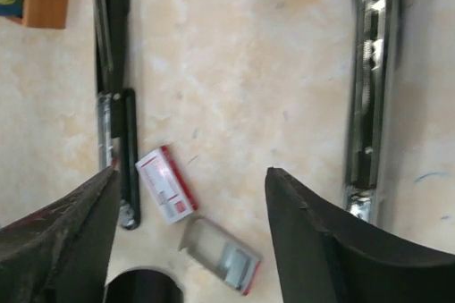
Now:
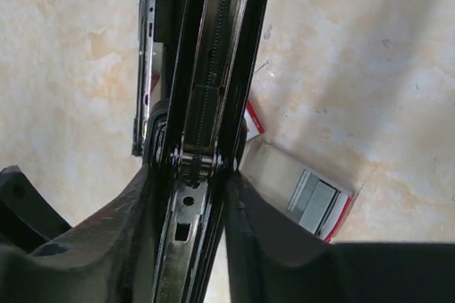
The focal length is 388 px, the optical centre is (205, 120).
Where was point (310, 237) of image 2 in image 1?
on the gripper
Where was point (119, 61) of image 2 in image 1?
[86, 141]
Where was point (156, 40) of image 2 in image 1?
[113, 136]
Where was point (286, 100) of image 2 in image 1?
[212, 186]
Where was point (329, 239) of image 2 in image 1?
[246, 293]
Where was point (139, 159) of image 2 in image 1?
hidden
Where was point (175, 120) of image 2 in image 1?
moved
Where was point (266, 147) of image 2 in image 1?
[200, 220]
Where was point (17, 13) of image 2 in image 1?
[0, 89]
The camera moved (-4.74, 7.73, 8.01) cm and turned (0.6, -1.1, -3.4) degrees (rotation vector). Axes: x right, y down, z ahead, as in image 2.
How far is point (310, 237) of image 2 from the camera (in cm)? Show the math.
Same point in image 1: it moves with the camera, so can't triangulate
Depth ≈ 8.1 cm
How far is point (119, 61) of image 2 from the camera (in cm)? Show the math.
Same point in image 1: (86, 141)
Lens distortion: small
Corrected for the turn = (86, 141) rotated by (-0.6, 1.1, 3.4) degrees = (93, 138)
Shift in y = 138 - 61 = 77 px
Pixels from centre = 138 - 120 = 18 px
Depth = (focal length · move down - pixels from centre · move ahead) / shift = (388 · 7.73 - 18 · 8.01) / 77 = (2999.24 - 144.18) / 77 = 2855.06 / 77 = 37.1 cm
